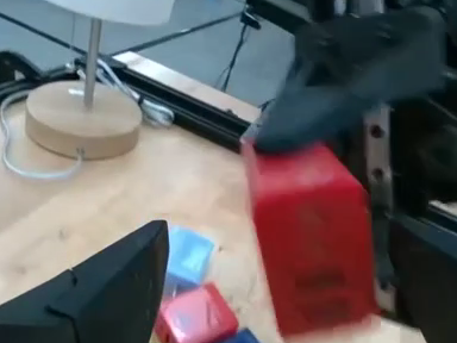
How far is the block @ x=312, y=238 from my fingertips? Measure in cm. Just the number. 1.6
